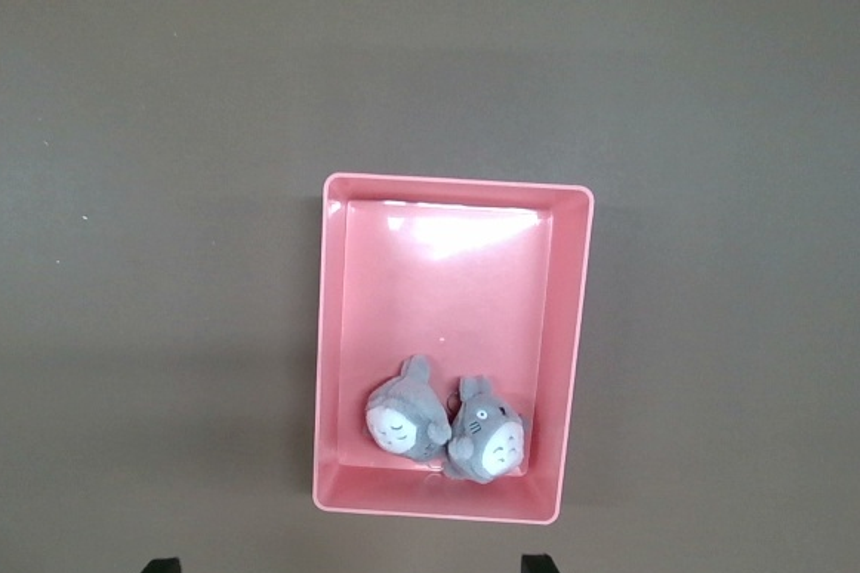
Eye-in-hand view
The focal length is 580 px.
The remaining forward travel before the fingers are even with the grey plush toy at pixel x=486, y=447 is 16 inches.
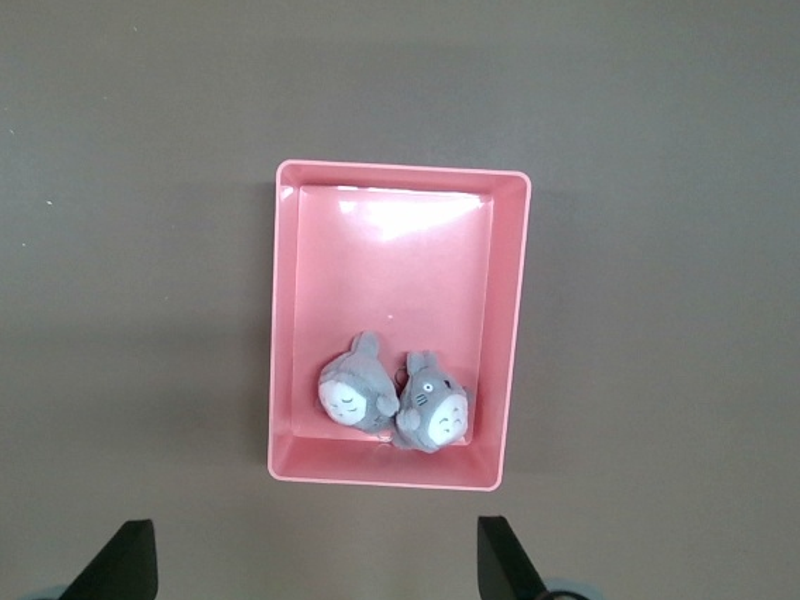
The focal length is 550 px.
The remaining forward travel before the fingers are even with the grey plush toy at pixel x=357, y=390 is 16 inches.
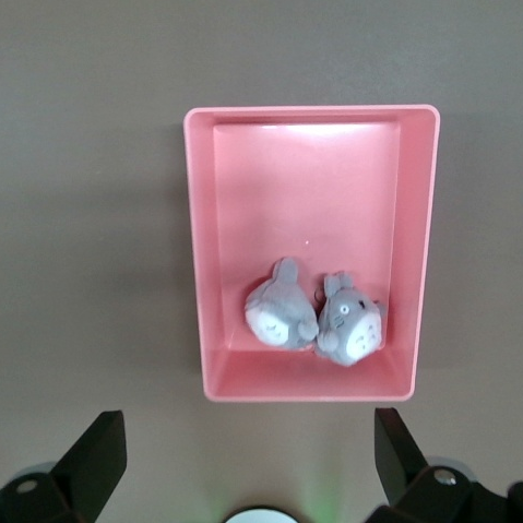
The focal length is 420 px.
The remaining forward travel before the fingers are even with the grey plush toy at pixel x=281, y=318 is 12 inches.
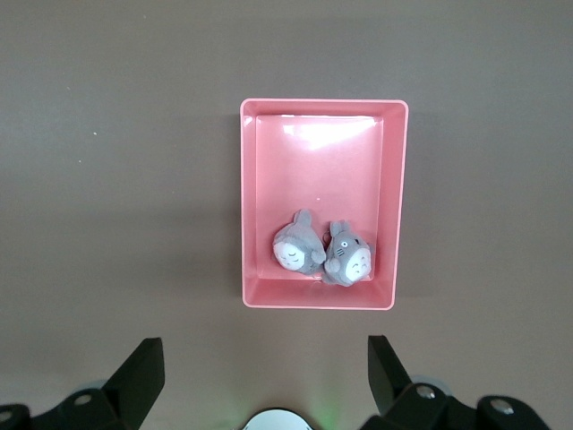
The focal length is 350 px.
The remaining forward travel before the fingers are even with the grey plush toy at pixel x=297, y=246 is 15 inches.
